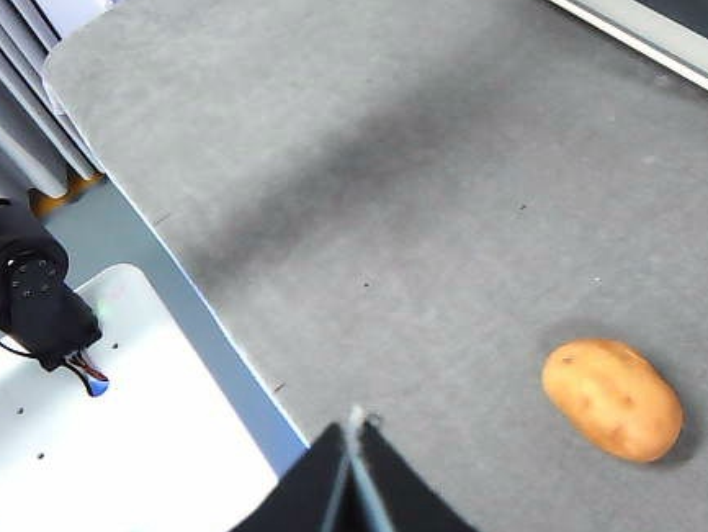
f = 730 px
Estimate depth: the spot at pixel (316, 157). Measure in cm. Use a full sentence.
In camera coordinates, the spot at pixel (316, 157) has a depth of 68.9 centimetres.
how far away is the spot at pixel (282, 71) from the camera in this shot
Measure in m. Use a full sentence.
Measured from the camera, the spot at pixel (282, 71) is 0.762 metres away.
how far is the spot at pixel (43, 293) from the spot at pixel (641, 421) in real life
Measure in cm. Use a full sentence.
The distance from the spot at pixel (641, 421) to the spot at pixel (43, 293) is 42.6 centimetres.
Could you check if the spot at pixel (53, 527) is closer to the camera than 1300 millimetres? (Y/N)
Y.
